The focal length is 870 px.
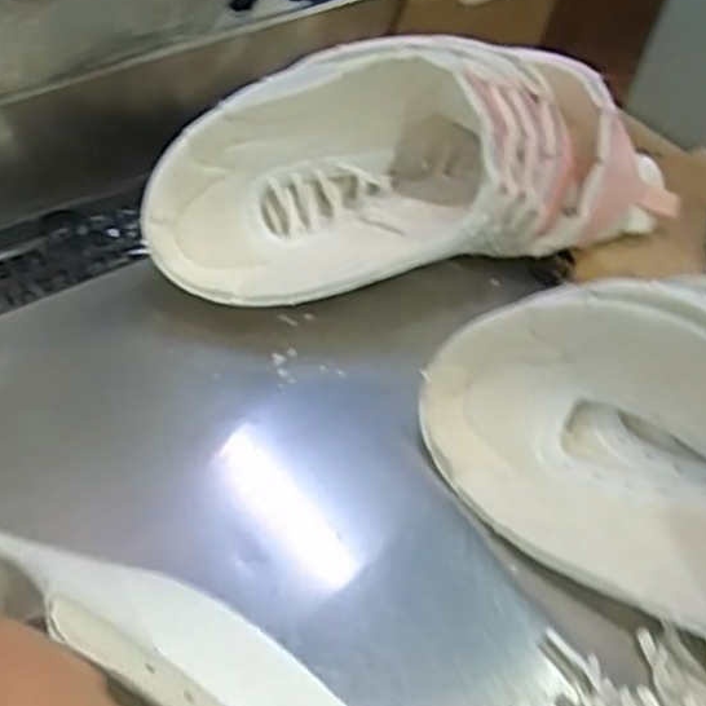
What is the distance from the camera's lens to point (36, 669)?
0.283m

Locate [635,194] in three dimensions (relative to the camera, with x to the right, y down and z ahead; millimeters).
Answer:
(203, -114, 636)

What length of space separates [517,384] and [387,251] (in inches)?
4.84

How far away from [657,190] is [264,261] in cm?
29.6

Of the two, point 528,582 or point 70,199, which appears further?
point 70,199

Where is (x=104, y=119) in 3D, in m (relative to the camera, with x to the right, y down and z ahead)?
(-0.171, -0.160, 0.595)

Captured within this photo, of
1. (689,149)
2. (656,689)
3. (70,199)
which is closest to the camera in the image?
(656,689)

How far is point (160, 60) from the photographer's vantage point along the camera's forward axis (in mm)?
581

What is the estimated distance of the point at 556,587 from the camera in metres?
0.462

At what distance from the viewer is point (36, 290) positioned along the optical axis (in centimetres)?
57.0

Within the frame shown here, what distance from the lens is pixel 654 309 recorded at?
0.449m

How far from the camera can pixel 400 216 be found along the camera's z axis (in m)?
0.603

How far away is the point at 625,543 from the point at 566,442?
6.6 centimetres

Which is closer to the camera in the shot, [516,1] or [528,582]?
[528,582]

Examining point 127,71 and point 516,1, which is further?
point 516,1

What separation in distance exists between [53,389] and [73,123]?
0.178 meters

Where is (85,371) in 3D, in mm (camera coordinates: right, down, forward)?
(-169, 12, 546)

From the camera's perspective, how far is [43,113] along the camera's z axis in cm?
54.3

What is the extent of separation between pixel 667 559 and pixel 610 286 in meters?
0.144

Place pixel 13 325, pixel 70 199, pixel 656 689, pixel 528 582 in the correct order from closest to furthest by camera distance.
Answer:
pixel 656 689 → pixel 528 582 → pixel 13 325 → pixel 70 199

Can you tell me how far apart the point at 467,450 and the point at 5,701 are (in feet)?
0.978

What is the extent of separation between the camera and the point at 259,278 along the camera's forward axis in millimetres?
562

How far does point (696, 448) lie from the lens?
1.576 feet
